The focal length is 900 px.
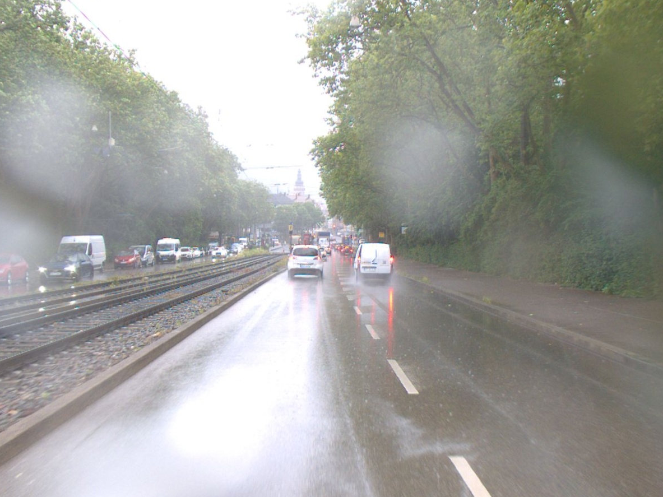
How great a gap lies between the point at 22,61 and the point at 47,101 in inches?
237

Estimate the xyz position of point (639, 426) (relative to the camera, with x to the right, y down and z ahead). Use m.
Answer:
(2.68, 1.48, 7.84)

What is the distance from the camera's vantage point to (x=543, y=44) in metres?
25.1

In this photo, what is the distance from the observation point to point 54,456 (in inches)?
261

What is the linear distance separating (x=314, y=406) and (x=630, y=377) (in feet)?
15.7

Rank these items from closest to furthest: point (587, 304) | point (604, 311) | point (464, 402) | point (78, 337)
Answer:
point (464, 402) → point (78, 337) → point (604, 311) → point (587, 304)

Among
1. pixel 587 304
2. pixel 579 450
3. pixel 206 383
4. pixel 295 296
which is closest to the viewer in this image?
pixel 579 450

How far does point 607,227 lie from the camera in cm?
2785

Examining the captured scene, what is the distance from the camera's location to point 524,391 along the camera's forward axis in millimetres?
9718

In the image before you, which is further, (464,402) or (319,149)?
(319,149)

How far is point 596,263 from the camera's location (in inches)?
1127

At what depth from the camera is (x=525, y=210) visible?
34691 millimetres

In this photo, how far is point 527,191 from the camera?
35416 mm

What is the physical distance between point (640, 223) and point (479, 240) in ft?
77.8

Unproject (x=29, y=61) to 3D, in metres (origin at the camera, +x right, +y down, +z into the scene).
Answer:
(-16.68, -9.84, 50.25)

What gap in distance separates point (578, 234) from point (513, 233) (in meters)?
11.8

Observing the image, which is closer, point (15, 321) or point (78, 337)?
point (78, 337)

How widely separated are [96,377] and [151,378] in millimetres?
1157

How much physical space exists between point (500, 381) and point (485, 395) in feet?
2.57

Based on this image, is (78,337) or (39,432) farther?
(78,337)

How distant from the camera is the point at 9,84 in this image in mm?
44488

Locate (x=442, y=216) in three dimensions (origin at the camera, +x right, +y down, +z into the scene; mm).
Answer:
(7148, -1943, 58056)

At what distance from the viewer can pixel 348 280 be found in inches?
1606
